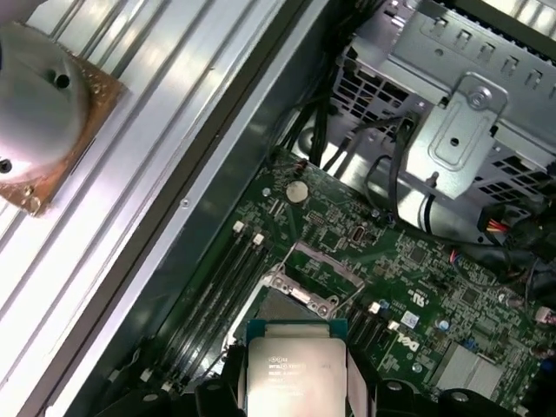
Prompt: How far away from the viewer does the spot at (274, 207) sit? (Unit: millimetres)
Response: 315 mm.

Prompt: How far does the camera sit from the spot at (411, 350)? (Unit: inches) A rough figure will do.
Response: 12 in.

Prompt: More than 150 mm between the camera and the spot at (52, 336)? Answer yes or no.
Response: Yes.

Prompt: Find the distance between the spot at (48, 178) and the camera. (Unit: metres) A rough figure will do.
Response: 0.33 m.

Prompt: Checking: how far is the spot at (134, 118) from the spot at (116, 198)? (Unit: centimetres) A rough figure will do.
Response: 8 cm.

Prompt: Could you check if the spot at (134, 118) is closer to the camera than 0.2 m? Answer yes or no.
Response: No.

